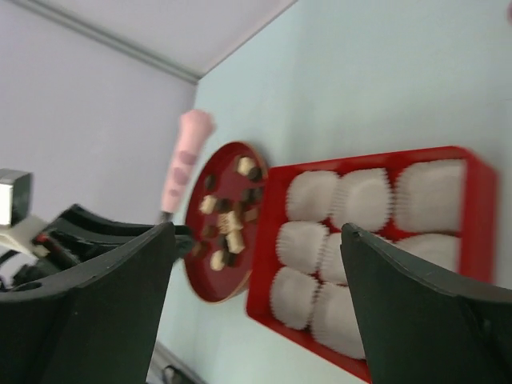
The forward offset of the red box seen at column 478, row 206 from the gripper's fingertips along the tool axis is 0.059 m.
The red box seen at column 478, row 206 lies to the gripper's right.
